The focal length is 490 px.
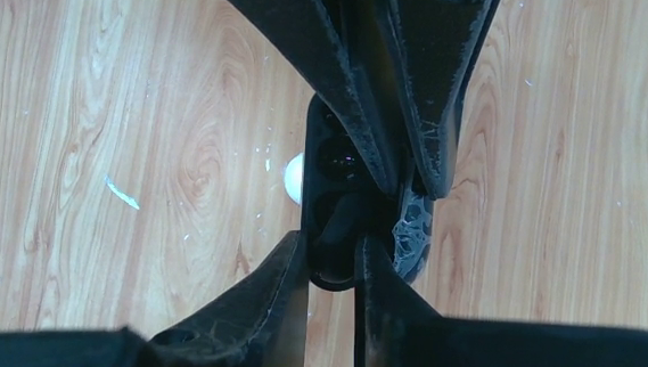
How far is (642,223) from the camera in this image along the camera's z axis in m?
0.39

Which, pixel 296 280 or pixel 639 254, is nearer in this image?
pixel 296 280

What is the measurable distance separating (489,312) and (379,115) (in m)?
0.32

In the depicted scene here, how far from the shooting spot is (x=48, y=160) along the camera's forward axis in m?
0.35

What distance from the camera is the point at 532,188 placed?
0.39m

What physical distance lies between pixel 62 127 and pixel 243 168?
0.13 metres

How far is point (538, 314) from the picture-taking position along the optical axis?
38.2cm

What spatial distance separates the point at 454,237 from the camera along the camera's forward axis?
1.242ft

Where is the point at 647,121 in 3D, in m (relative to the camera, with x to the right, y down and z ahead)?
(0.273, -0.052, 0.398)

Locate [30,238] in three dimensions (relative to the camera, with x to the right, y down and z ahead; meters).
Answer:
(-0.206, 0.039, 0.350)

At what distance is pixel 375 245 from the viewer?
0.419 feet

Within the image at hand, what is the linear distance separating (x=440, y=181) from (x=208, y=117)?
10.71 inches

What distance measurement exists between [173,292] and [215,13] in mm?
208

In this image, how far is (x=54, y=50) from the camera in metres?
0.36

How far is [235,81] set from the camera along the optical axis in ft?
1.21

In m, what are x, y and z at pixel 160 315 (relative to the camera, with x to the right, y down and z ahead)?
(-0.118, 0.095, 0.356)

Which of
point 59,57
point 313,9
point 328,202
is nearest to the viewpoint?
point 313,9

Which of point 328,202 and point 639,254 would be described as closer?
point 328,202

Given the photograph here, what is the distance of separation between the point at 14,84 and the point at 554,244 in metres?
0.42

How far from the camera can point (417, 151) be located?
111 mm

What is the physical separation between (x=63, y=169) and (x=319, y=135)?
10.92 inches

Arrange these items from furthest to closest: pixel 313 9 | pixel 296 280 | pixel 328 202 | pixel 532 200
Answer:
pixel 532 200 > pixel 328 202 > pixel 296 280 > pixel 313 9
